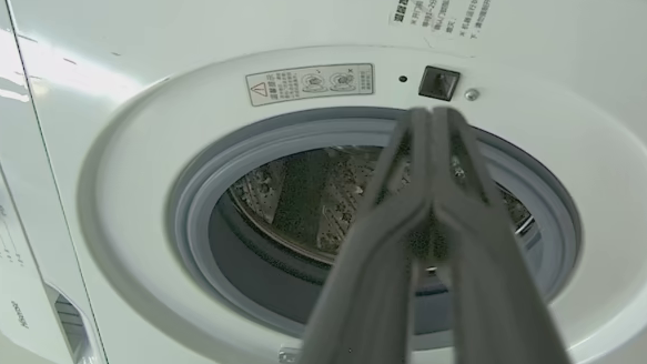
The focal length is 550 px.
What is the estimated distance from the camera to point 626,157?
0.35 meters

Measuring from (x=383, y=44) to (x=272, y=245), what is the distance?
373 millimetres

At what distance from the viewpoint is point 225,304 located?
58.3 centimetres

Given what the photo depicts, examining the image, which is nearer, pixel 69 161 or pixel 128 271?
pixel 69 161

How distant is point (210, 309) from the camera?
0.59m

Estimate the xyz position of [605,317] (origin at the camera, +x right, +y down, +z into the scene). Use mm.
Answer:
(270, 133, 514)

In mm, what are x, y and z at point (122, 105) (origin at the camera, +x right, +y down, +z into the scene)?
(-122, -48, 357)

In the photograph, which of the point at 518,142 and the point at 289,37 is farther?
the point at 518,142

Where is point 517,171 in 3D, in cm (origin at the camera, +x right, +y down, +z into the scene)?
(13.6, -0.7, 37.4)

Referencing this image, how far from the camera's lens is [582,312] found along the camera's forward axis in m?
0.51

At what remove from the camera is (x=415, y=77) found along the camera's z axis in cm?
32.8

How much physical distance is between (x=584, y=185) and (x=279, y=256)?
346mm

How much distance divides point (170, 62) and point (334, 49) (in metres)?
0.09

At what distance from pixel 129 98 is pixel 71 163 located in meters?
0.09

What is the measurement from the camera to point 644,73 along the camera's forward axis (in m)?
0.28

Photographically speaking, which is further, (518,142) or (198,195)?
(198,195)

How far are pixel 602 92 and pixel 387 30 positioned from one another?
13.0cm

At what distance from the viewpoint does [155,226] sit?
490 mm

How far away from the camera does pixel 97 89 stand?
0.35 meters

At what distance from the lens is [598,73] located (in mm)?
280

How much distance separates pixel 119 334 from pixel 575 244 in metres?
0.45

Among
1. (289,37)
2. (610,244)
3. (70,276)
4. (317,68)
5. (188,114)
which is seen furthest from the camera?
(70,276)

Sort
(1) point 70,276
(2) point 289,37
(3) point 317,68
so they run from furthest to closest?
(1) point 70,276 > (3) point 317,68 > (2) point 289,37
